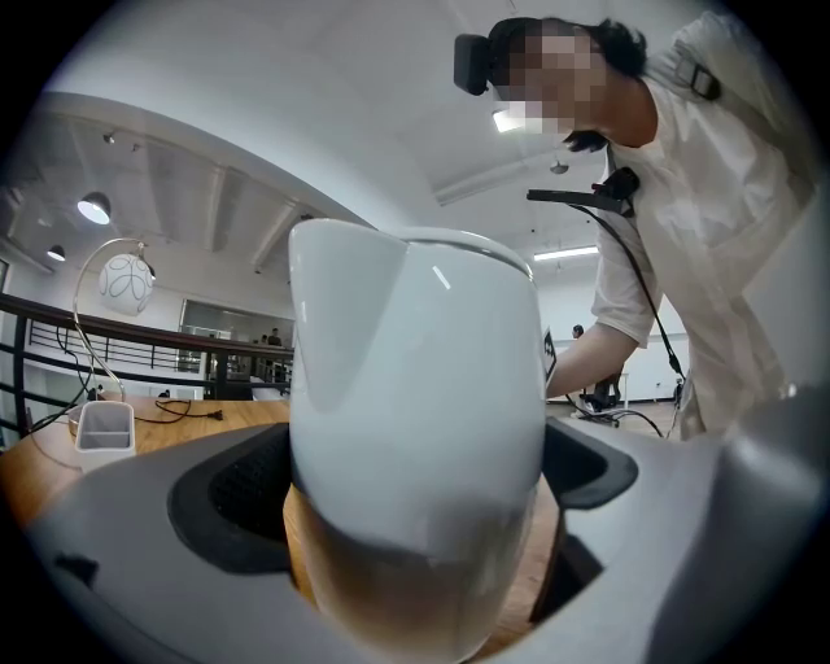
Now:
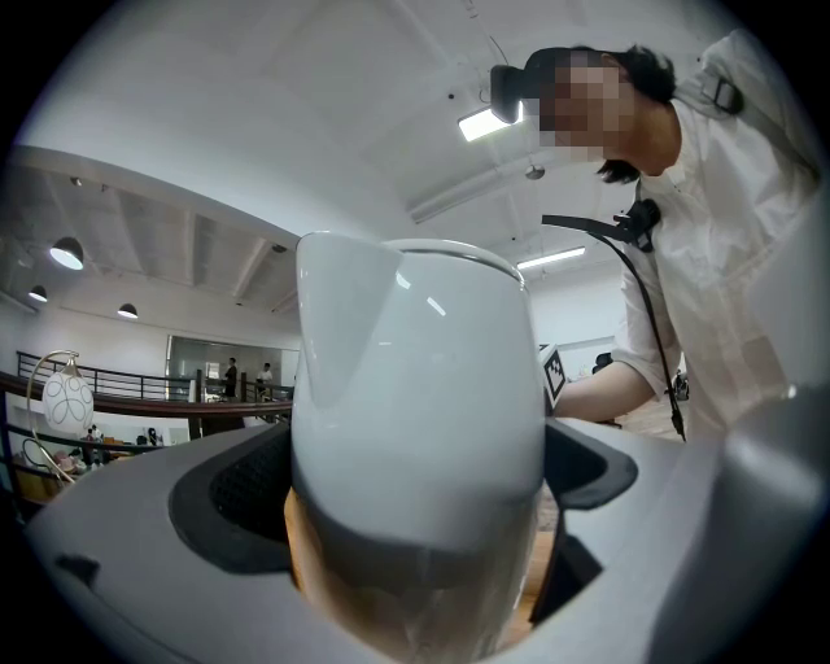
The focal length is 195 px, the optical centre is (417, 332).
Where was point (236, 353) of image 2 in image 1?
[249, 322]
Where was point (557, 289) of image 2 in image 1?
[570, 286]
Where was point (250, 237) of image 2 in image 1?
[278, 206]
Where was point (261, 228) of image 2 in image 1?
[301, 190]
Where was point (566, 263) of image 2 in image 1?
[582, 260]
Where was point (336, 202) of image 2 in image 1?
[370, 177]
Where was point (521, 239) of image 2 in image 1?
[541, 231]
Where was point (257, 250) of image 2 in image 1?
[281, 220]
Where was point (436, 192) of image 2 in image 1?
[462, 177]
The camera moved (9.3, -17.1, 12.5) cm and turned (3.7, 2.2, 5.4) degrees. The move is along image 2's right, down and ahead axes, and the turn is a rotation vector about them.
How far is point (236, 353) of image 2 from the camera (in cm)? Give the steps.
Same point in image 1: (249, 322)
Lens distortion: too large to triangulate
Depth by eye ≈ 431.4 cm
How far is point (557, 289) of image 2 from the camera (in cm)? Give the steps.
Same point in image 1: (570, 286)
Lens distortion: too large to triangulate
Depth by eye ≈ 384.8 cm
